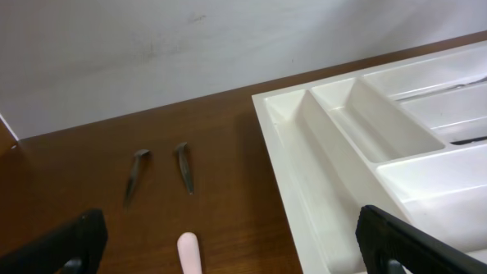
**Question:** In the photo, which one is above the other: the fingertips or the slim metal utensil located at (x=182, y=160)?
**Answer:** the slim metal utensil located at (x=182, y=160)

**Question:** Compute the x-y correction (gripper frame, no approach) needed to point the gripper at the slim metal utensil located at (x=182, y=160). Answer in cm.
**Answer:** left by 8.1cm, then down by 16.0cm

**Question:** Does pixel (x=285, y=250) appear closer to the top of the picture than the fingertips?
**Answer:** no

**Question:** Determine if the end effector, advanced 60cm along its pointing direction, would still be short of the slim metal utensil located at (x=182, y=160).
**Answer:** no

